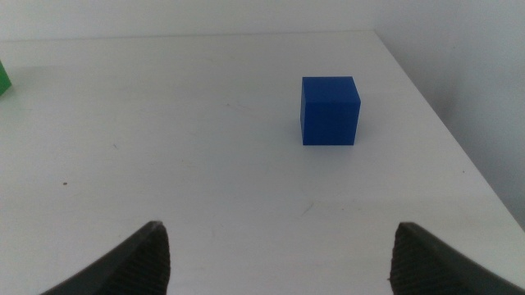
Tell me the distance from the viewpoint to the blue cube at (x=330, y=111). about 346 mm
Before I do anything, I need to know how wide the blue cube at (x=330, y=111) is. about 54 mm
